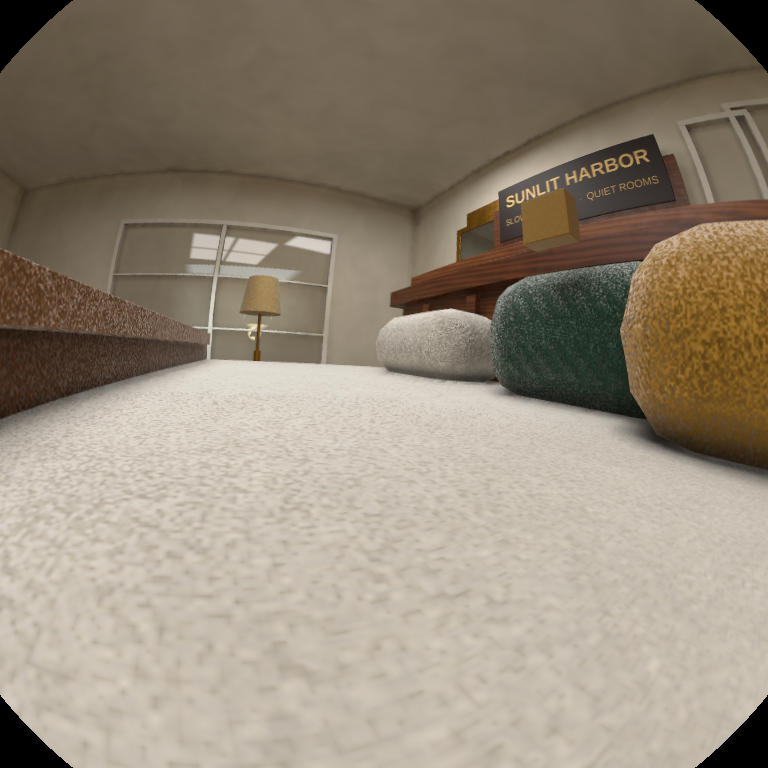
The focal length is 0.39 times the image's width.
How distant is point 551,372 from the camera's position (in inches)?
18.71

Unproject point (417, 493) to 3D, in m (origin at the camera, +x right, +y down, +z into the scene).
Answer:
(0.014, 0.047, 0.122)

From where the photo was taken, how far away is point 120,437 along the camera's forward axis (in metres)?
0.131

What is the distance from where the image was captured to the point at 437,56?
1.034 meters

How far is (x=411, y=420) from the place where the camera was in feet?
0.907

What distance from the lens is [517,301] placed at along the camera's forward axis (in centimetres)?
54.3

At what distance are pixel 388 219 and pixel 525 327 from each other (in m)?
3.400

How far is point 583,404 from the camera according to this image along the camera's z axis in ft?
1.475

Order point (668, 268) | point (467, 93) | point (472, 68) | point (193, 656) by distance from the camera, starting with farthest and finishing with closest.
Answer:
point (467, 93), point (472, 68), point (668, 268), point (193, 656)

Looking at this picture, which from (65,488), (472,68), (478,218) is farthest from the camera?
(478,218)

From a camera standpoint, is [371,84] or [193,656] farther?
[371,84]

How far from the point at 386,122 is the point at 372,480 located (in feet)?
9.082

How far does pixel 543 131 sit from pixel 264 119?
2312 millimetres

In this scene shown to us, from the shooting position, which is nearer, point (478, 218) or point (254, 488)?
point (254, 488)

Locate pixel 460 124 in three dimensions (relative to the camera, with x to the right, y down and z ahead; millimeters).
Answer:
(623, -2114, 1721)

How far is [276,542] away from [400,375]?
93.7 cm

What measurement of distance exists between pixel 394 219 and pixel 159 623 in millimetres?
3924

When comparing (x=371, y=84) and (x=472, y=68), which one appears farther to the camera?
(x=371, y=84)

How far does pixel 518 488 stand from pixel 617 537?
0.185 feet

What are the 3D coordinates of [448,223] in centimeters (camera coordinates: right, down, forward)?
(69.4, -172.7, 283.8)

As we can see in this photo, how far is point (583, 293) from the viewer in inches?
16.01

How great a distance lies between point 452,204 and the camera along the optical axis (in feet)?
9.049

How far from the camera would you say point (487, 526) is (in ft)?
0.309
